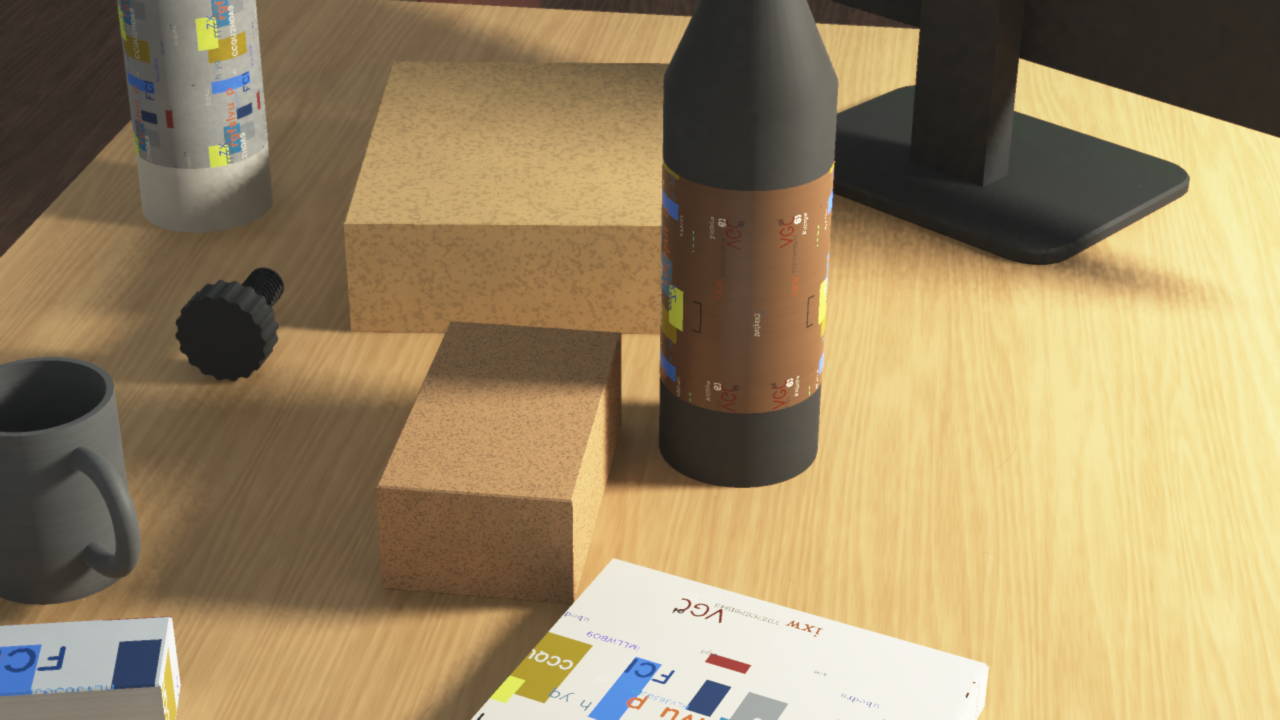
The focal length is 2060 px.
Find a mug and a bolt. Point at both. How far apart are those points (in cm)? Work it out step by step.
Mug: pixel (62, 483), depth ≈ 84.3 cm
Bolt: pixel (231, 325), depth ≈ 101.9 cm
Gap across the image ≈ 7.6 cm
Depth gap = 101.9 - 84.3 = 17.6 cm
Straight-line distance = sqrt(gap across the image^2 + depth gap^2) = sqrt(7.6^2 + 17.6^2) = 19.2 cm
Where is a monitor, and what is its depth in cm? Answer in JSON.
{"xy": [1043, 162], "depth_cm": 125.9}
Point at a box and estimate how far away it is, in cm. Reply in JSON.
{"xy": [502, 463], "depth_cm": 86.9}
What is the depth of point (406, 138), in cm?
114.7
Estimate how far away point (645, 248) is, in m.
1.057
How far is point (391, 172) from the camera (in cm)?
110.6
